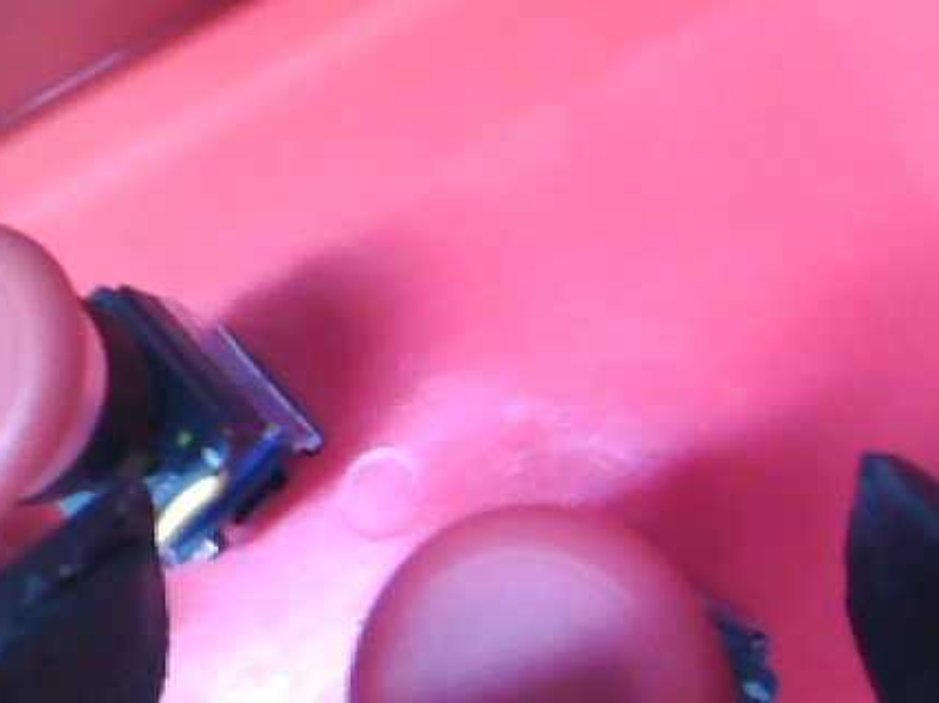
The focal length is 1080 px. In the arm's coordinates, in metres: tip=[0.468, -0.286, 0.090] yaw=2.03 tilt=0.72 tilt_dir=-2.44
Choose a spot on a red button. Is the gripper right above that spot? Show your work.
Red button: at (536, 657)
Going straight down, the gripper lands at: (521, 555)
Error right in the picture ≈ 0.003 m
Error up in the picture ≈ -0.010 m
Picture right, in the arm's axes = (cos(yaw), sin(yaw)) = (cos(2.03), sin(2.03)) = (-0.443, 0.896)
Picture up, in the arm's axes = (-sin(yaw), cos(yaw)) = (-0.896, -0.443)
Move = error right * picture right + error up * picture up = 0.003 * (-0.443, 0.896) + (-0.010) * (-0.896, -0.443) = (0.008, 0.007) m
New position = tip + move = (0.468, -0.286) + (0.008, 0.007) = (0.476, -0.279) m
Distance to move = sqrt(0.008^2 + 0.007^2) = 0.011 m
Lined up (within 0.02 m)? 0.011 < 0.02, so yes
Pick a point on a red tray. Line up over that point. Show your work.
Red tray: at (721, 128)
Going straight down, the gripper lands at: (521, 555)
Error right in the picture ≈ 0.024 m
Error up in the picture ≈ 0.076 m
Picture right, in the arm's axes = (cos(yaw), sin(yaw)) = (cos(2.03), sin(2.03)) = (-0.443, 0.896)
Picture up, in the arm's axes = (-sin(yaw), cos(yaw)) = (-0.896, -0.443)
Move = error right * picture right + error up * picture up = 0.024 * (-0.443, 0.896) + 0.076 * (-0.896, -0.443) = (-0.079, -0.012) m
New position = tip + move = (0.468, -0.286) + (-0.079, -0.012) = (0.389, -0.298) m
Distance to move = sqrt((-0.079)^2 + (-0.012)^2) = 0.080 m
Lined up before the move (within 0.02 m)? 0.080 >= 0.02, so no
